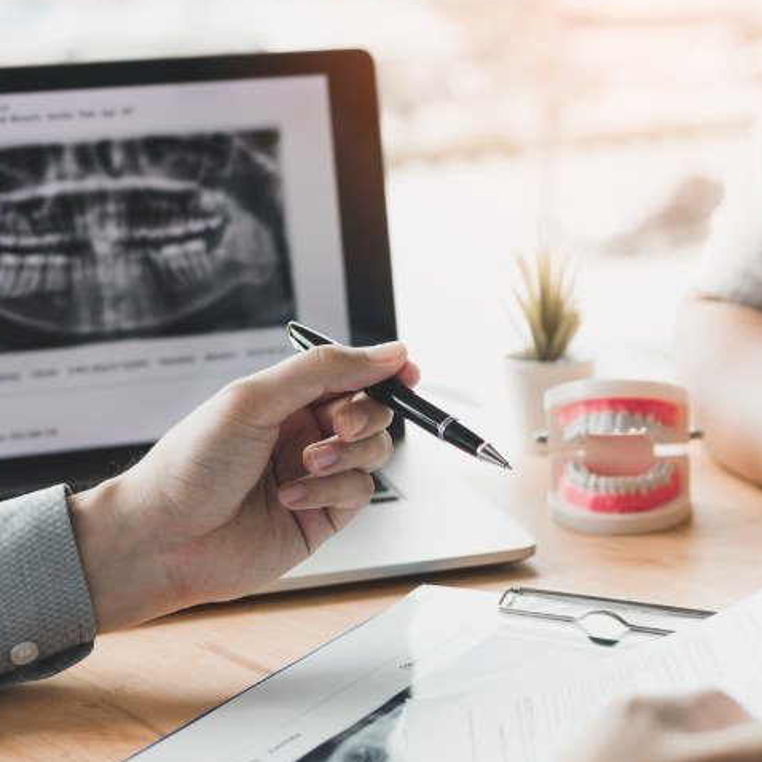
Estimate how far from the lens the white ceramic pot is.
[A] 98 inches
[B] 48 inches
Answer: B
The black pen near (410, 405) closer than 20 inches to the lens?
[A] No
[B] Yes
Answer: A
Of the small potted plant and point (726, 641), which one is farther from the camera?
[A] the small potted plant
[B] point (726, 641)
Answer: A
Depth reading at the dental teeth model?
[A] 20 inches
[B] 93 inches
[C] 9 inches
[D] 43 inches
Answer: D
